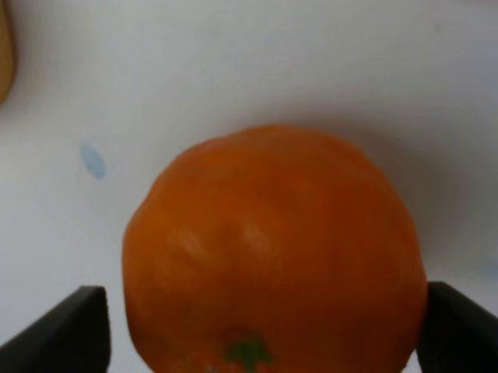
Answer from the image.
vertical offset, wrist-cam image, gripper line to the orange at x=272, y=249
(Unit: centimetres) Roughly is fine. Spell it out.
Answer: three centimetres up
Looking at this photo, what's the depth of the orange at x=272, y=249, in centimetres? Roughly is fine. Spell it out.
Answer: nine centimetres
